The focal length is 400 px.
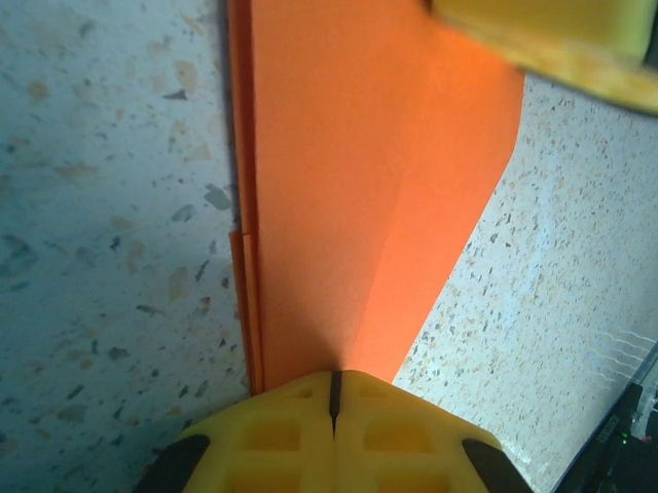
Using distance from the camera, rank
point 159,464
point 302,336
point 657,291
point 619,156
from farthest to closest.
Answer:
point 657,291 > point 619,156 > point 302,336 > point 159,464

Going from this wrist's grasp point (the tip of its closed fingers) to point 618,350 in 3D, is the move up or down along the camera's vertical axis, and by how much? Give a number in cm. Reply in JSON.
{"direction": "down", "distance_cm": 5.4}

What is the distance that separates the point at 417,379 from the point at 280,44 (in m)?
0.10

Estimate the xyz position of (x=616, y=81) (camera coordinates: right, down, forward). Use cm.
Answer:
(5.5, -3.2, 7.6)

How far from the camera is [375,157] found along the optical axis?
3.29 inches

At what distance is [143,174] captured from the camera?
56mm

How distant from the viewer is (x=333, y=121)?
0.07m

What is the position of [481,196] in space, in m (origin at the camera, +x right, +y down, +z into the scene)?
(0.045, -0.015, 0.119)

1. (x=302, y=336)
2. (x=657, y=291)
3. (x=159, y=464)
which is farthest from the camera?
(x=657, y=291)

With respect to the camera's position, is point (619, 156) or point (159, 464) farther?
point (619, 156)

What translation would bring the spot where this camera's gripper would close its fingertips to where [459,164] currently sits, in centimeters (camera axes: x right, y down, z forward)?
(3.3, -5.6, 1.2)

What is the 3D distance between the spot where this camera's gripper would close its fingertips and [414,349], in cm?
3.3

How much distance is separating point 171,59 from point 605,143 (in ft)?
0.63

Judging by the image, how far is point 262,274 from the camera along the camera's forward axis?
0.236ft

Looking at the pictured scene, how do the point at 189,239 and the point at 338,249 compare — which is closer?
the point at 189,239

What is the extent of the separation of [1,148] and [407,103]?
71 mm

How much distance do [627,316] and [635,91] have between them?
31.4 centimetres

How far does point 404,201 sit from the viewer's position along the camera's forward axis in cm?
9.4

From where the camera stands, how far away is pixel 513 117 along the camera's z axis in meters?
0.12

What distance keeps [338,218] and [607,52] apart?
2.03 inches

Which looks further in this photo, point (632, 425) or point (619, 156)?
point (632, 425)

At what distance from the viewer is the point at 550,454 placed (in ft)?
0.87

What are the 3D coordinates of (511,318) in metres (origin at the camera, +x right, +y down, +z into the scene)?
(0.072, 0.029, 0.158)

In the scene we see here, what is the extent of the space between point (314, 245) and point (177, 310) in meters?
0.03

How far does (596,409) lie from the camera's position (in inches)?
13.23

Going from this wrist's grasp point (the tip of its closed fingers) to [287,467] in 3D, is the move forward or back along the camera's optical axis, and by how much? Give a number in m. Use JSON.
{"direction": "back", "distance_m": 0.036}

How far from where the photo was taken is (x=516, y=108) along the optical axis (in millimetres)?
118
